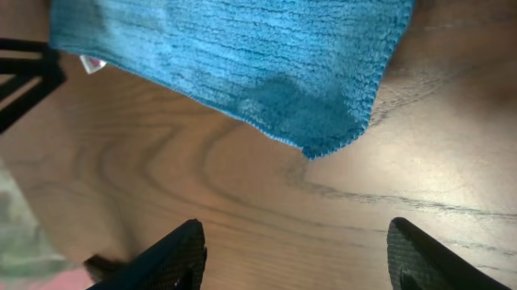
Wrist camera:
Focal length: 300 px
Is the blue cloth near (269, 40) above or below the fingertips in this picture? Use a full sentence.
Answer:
In the picture, the blue cloth near (269, 40) is above the fingertips.
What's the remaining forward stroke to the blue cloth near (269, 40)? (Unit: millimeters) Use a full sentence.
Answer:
The blue cloth near (269, 40) lies ahead of the gripper tips, along the gripper axis, by 85 mm.
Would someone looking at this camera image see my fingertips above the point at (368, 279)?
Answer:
Yes.
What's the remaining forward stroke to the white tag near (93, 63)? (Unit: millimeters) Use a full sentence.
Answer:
The white tag near (93, 63) lies ahead of the gripper tips, along the gripper axis, by 193 mm.
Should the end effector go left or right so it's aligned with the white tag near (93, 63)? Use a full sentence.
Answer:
To center on the white tag near (93, 63), the arm must translate left.
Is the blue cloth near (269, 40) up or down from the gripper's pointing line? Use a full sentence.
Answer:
For pointing at the blue cloth near (269, 40), the required vertical shift in the gripper's frame is up.
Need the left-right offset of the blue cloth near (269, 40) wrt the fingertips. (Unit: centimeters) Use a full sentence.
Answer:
The left-right offset of the blue cloth near (269, 40) with respect to the end effector is 1.2 cm to the left.
